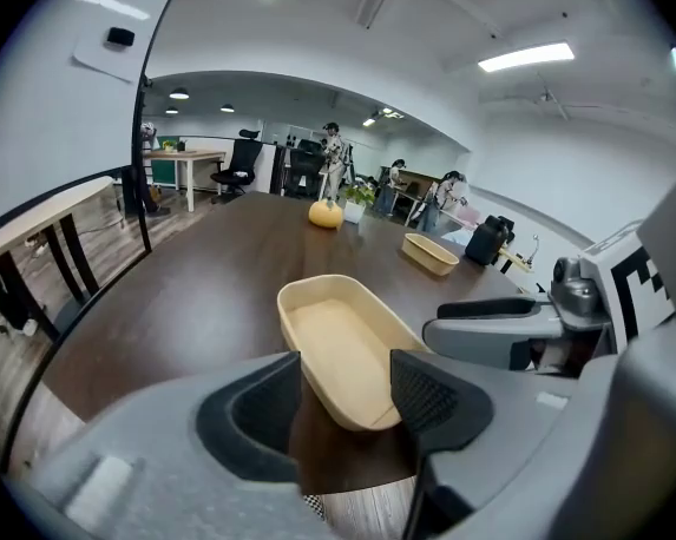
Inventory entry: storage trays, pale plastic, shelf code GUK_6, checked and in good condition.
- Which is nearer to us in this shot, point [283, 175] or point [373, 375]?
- Point [373, 375].
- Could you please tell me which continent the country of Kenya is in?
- Kenya is in Africa.
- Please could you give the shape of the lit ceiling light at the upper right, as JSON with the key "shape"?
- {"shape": "rectangular"}
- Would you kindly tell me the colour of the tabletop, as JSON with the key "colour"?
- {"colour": "dark brown"}
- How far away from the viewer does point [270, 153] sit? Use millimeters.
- I'd estimate 2377 millimetres.
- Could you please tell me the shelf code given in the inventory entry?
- GUK_6
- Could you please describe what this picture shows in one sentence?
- A robot gripper is at a dark brown table with two pale trays, a yellow-orange rounded object and a potted plant on it, in a large room with people working in the background.
